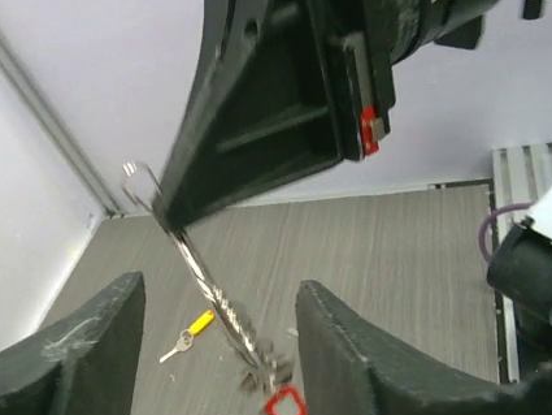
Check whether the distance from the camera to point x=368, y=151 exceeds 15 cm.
yep
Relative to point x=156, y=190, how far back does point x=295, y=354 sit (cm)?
43.7
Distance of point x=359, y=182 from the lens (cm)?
86.0
